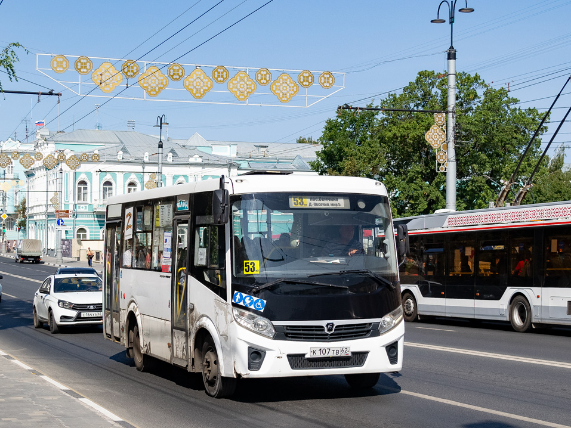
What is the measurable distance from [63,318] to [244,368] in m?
12.2

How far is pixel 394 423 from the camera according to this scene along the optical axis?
9071 millimetres

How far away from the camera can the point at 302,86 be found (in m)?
20.4

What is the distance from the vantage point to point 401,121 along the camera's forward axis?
54.3m

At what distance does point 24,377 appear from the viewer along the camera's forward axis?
1209 cm

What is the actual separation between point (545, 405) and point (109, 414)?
500 cm

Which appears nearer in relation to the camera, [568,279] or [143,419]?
[143,419]

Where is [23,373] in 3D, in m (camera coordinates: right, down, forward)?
(-3.87, 2.36, 12.55)

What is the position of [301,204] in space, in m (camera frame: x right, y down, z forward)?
(0.20, -0.11, 10.55)

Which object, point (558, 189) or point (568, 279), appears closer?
point (568, 279)

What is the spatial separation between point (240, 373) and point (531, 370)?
212 inches

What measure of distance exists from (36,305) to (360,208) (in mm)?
14242

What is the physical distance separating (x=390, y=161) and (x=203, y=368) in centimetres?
4483

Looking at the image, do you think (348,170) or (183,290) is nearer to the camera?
(183,290)

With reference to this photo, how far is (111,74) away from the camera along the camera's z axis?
1902 centimetres

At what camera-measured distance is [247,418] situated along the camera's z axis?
31.5 ft

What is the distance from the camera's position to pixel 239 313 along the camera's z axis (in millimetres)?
10047

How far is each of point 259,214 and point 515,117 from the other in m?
44.4

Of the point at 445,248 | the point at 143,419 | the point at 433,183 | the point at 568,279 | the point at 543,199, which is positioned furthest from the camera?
the point at 543,199

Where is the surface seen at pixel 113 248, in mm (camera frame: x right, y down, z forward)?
(-3075, 622, 15195)

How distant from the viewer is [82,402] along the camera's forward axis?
32.5 ft

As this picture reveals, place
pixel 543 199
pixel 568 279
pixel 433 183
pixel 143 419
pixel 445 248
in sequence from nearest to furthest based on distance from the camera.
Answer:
pixel 143 419 < pixel 568 279 < pixel 445 248 < pixel 433 183 < pixel 543 199

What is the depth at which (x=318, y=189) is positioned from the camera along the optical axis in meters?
10.7
